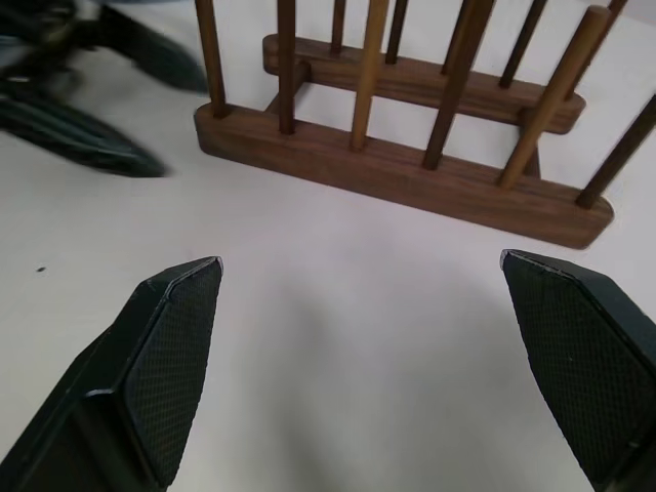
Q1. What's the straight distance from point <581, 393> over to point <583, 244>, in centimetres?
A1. approx. 14.6 centimetres

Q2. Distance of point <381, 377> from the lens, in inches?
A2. approx. 5.8 inches

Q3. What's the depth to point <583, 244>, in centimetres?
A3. approx. 19.1 centimetres

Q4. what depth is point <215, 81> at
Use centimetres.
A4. approx. 19.8 centimetres

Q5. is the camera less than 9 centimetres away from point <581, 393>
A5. yes

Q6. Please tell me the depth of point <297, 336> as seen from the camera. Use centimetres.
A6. approx. 15.6 centimetres

